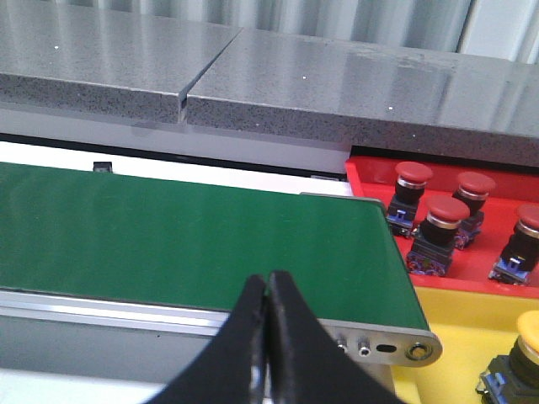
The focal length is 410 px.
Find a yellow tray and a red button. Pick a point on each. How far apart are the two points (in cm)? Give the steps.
Yellow tray: at (474, 324), depth ≈ 34.4 cm
Red button: at (416, 172), depth ≈ 42.3 cm
Offset across the image ≈ 13.0 cm
Depth offset = 42.3 − 34.4 = 7.9 cm
Straight-line distance = √(offset across the image² + depth offset²) = √(13.0² + 7.9²) = 15.2 cm
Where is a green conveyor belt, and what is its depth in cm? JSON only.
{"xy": [93, 235], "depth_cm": 29.5}
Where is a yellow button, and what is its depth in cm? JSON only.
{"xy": [528, 320], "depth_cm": 25.2}
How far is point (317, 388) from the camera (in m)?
0.064
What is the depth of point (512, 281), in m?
0.386
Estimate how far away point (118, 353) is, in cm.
26.4
